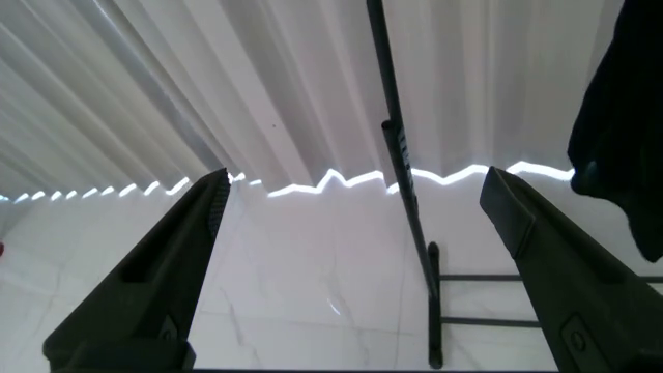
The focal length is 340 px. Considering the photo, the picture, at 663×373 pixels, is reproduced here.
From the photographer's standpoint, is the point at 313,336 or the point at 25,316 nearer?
the point at 313,336

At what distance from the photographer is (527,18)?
870 mm

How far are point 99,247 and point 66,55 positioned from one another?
0.967m

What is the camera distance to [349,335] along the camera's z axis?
42.92 inches

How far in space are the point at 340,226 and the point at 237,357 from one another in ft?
1.966

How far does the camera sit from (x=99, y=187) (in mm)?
2006

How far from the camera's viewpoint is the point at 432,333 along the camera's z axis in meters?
0.991

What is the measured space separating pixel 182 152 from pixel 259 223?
541mm

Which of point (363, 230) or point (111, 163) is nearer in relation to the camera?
point (363, 230)

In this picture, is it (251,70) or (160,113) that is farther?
(160,113)

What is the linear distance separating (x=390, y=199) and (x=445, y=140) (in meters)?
0.314

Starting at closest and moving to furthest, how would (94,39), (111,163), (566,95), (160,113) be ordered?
(566,95), (94,39), (160,113), (111,163)

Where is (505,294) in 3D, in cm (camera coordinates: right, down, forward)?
(54.0, 32.5, 102.6)

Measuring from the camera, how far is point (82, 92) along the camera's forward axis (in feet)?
4.644

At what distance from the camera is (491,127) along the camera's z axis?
3.777ft

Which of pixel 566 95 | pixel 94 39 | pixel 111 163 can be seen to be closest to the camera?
pixel 566 95

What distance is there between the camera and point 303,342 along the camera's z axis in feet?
3.680

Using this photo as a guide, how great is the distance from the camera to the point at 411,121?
1.209 metres

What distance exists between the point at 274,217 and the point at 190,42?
754 mm

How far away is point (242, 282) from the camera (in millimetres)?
1346

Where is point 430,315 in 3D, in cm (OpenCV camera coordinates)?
(31.0, 38.9, 102.8)

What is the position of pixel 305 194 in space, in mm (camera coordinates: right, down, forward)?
(-109, 24, 1507)

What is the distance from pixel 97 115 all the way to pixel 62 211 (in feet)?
3.080
